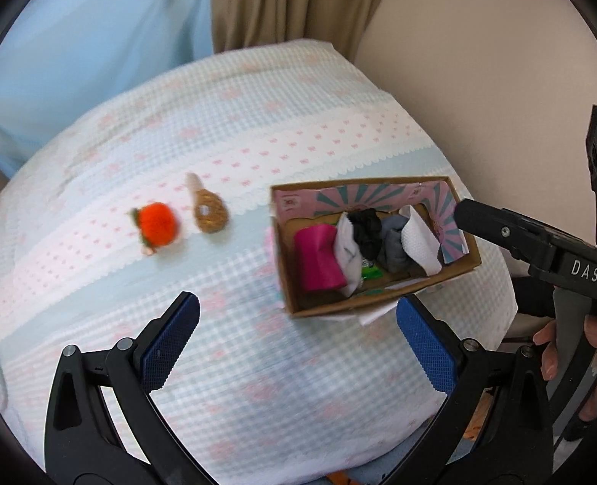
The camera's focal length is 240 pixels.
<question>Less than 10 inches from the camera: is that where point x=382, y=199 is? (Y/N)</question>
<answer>N</answer>
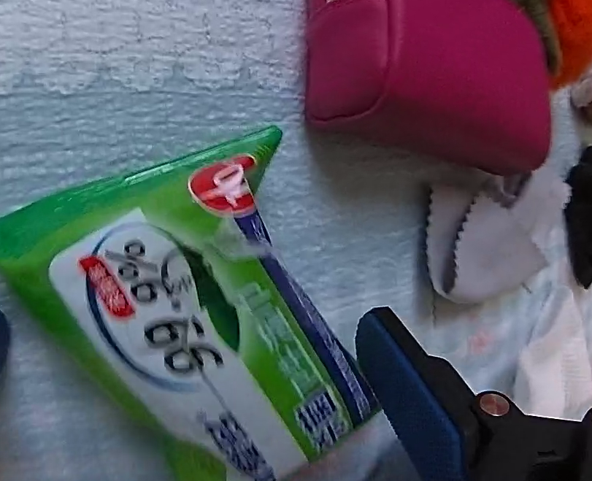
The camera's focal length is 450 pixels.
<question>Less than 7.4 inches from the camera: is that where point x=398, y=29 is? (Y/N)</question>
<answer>Y</answer>
